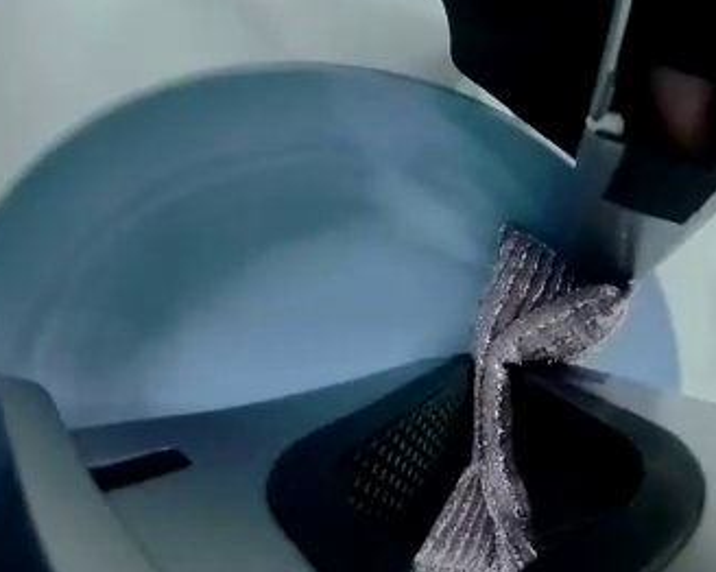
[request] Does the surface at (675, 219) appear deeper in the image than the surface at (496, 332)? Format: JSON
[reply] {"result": false}
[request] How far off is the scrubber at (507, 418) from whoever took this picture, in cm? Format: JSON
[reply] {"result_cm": 8.2}
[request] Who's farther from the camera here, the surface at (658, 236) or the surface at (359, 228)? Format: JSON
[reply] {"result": "surface at (359, 228)"}
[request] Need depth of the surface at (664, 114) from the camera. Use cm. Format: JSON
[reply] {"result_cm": 3.9}
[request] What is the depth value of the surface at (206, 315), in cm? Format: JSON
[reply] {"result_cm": 11.0}
